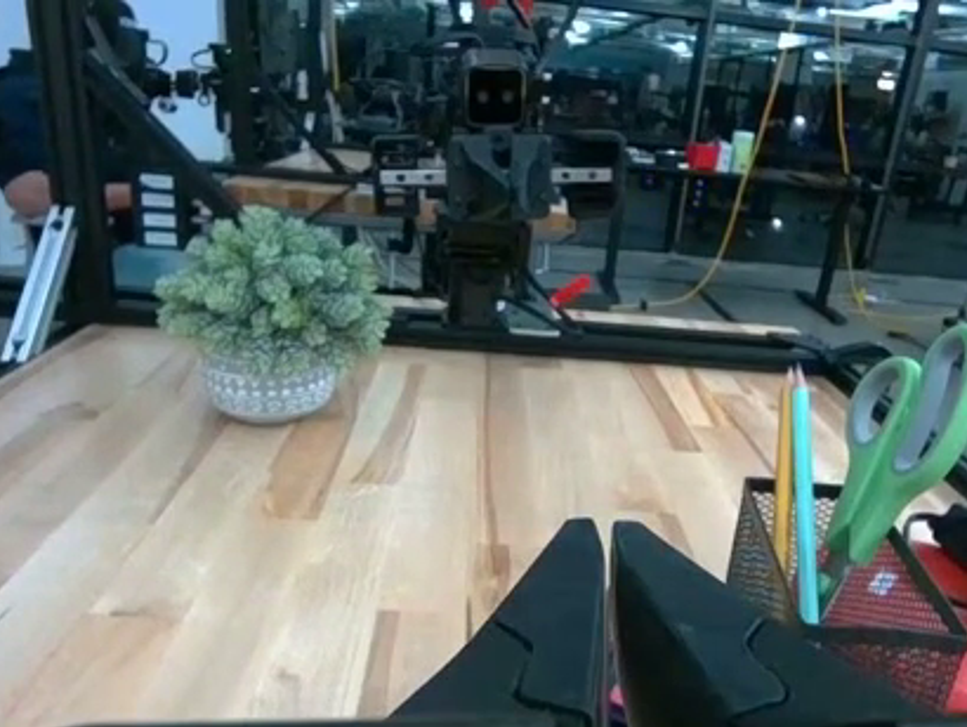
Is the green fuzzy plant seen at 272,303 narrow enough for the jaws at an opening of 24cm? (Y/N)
Y
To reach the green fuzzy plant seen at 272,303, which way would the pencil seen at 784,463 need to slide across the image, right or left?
left
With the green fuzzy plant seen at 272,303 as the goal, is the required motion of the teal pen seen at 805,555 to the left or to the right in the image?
left
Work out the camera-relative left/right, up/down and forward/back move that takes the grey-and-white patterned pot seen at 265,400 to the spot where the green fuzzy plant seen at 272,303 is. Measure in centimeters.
right 1.9; up 6.1; back 4.0
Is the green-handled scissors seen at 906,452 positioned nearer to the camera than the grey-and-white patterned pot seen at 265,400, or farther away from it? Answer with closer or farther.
closer
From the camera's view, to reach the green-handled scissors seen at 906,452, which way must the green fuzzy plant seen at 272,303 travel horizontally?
right
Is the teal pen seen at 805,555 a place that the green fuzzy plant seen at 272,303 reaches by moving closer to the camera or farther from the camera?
closer
